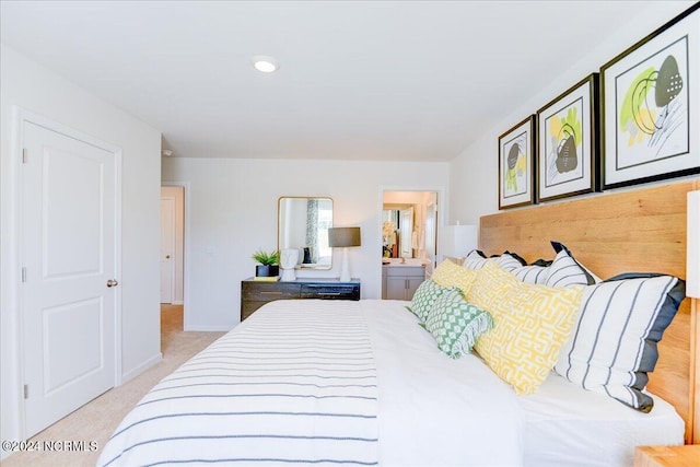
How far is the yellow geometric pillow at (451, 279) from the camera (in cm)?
216.0
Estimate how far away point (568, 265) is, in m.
1.49
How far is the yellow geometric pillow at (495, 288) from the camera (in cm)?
167.0
